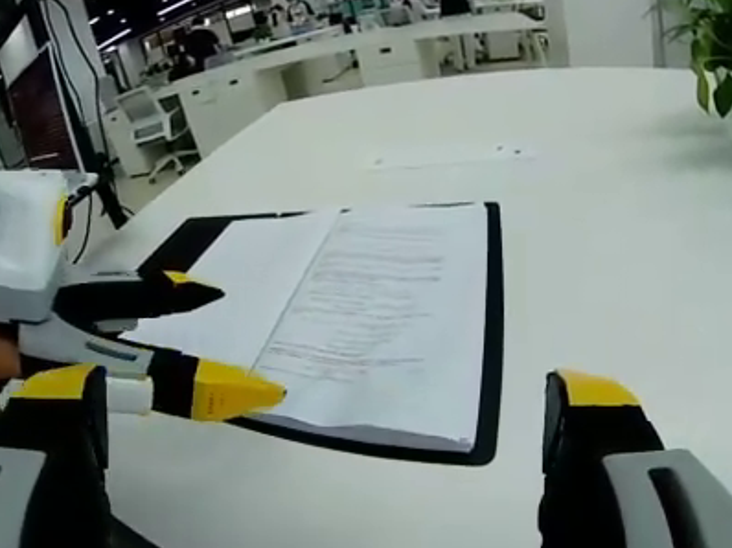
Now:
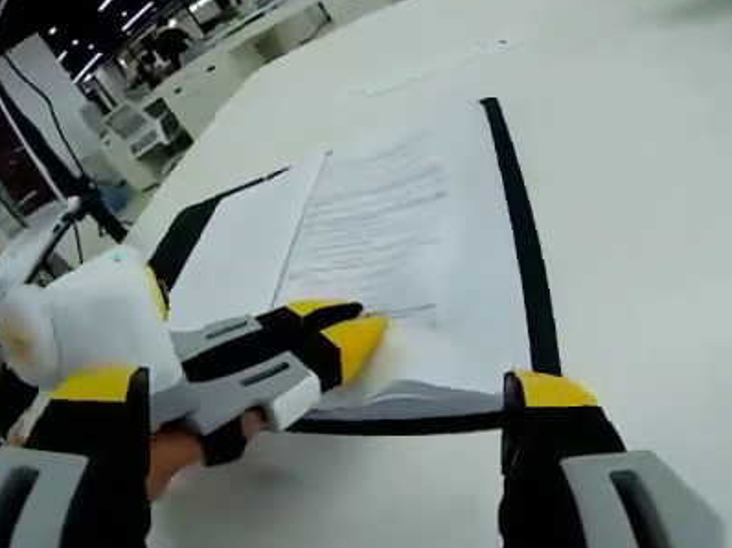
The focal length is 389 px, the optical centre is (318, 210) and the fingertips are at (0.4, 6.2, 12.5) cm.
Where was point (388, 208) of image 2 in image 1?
[389, 276]
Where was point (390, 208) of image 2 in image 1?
[391, 277]
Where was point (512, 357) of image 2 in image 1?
[465, 416]
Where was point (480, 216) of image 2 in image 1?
[463, 303]
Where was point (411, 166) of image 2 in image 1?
[414, 246]
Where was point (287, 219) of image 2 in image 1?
[297, 260]
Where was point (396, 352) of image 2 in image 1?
[377, 389]
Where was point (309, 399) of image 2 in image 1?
[292, 412]
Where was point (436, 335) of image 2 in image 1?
[415, 383]
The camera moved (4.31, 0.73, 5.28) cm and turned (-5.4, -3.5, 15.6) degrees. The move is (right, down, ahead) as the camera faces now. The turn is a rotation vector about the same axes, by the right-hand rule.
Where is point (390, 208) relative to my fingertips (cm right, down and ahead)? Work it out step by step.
In image 1: (391, 277)
Lens distortion: small
Corrected for the turn = (391, 277) rotated by (5.4, 3.5, -15.6) degrees = (425, 216)
Disparity in x = 425 - 390 = 35 px
Pixels from centre = 425 - 318 = 107 px
Depth = (focal length * move right - pixels from centre * move ahead) / disparity = (389 * 4.31 - 107 * 5.28) / 35 = (1676.59 - 564.96) / 35 = 1111.63 / 35 = 31.8 cm
Right of the camera = (x - centre x) * depth / focal length = (390 - 318) * 31.8 / 389 = 5.9 cm
Down from the camera = (y - centre y) * depth / focal length = (208 - 210) * 31.8 / 389 = -0.2 cm
Offset = (right, down, depth) - fingertips = (5.9, -0.2, 31.8) - (0.4, 6.2, 12.5) = (5.5, -6.4, 19.3) cm
Would closing now pinch that exact spot? no
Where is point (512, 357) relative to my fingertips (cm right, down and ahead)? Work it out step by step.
In image 1: (465, 416)
Lens distortion: too large to triangulate
Depth: about 16.7 cm
Right of the camera: about 9.6 cm
Down from the camera: about 7.3 cm
Offset = (right, down, depth) - fingertips = (9.6, 7.3, 16.7) - (0.4, 6.2, 12.5) = (9.2, 1.1, 4.2) cm
Would closing now pinch that exact spot? no
